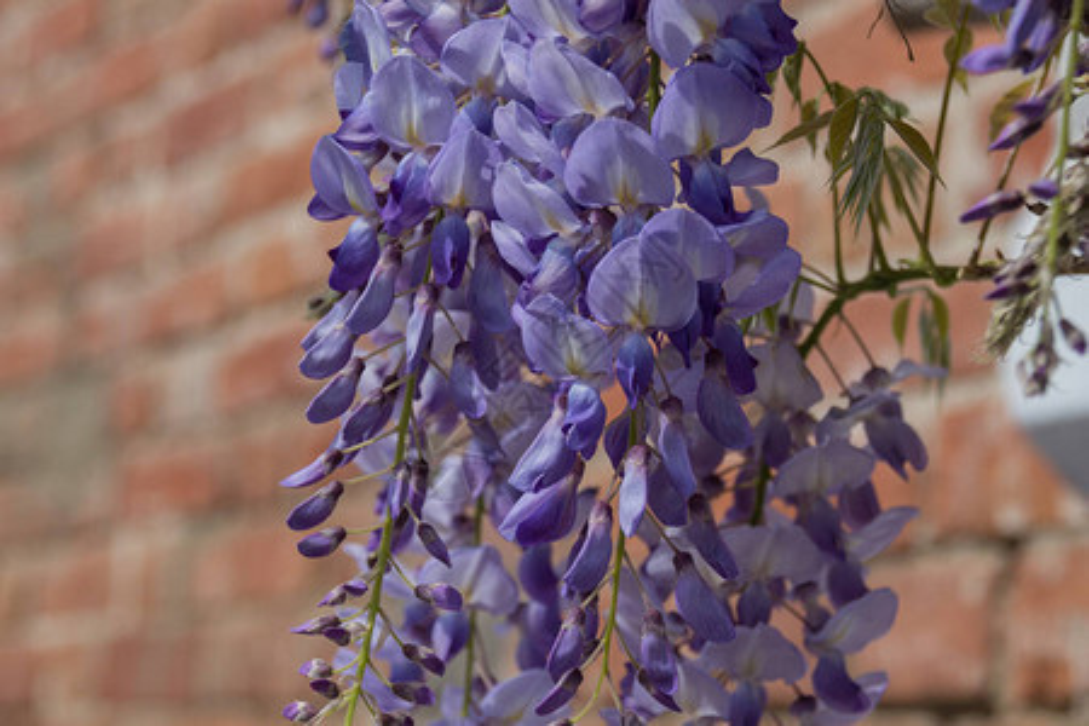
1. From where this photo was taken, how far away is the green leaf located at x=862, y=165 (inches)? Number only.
19.9
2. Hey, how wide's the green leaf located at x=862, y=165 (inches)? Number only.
0.4
